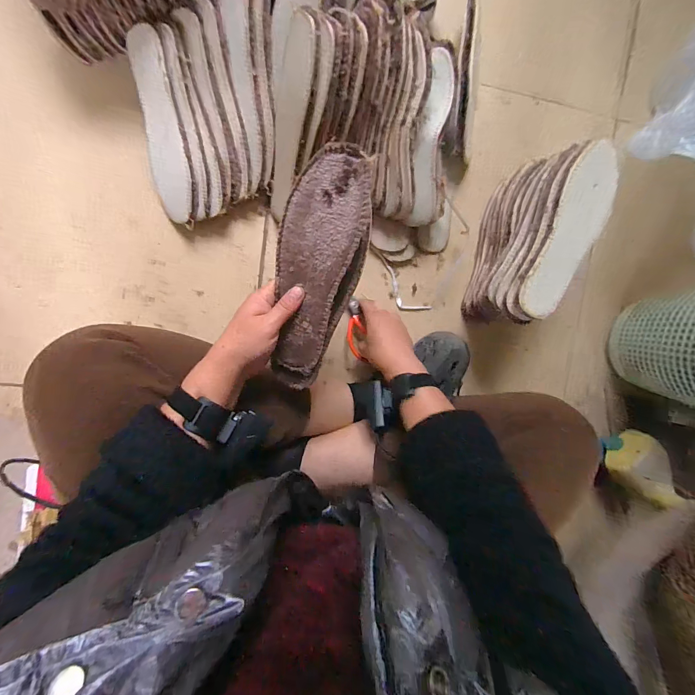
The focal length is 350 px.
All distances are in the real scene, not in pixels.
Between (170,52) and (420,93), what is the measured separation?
1.119ft

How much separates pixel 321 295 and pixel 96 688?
0.319 meters

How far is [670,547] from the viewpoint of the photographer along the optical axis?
47.3 centimetres

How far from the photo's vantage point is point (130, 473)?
32.2 centimetres

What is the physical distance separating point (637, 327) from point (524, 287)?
1.117 feet

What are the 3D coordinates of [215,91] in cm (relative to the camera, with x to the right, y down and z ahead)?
(-18.7, -36.3, 49.9)

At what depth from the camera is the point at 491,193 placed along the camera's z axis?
24.60 inches

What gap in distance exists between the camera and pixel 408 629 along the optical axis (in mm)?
171

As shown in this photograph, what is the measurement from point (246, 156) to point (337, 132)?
0.503 ft

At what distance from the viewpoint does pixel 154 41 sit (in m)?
0.462

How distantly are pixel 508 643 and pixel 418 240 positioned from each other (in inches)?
20.95

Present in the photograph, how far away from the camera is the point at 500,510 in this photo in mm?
371

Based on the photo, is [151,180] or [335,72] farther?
[151,180]

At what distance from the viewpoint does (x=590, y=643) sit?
0.871ft

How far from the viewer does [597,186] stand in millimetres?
467

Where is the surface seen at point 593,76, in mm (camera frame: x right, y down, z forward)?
(449, -494, 642)

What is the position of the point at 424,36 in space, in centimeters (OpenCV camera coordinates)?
(10.5, -42.3, 48.0)

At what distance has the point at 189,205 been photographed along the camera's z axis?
53.0 centimetres

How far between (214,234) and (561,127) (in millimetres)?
623

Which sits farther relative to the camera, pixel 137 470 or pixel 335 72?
pixel 335 72

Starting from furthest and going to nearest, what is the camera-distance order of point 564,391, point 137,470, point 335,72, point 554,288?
1. point 564,391
2. point 554,288
3. point 335,72
4. point 137,470

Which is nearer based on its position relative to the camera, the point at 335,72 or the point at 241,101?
the point at 335,72

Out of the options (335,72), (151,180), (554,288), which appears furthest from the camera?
(151,180)
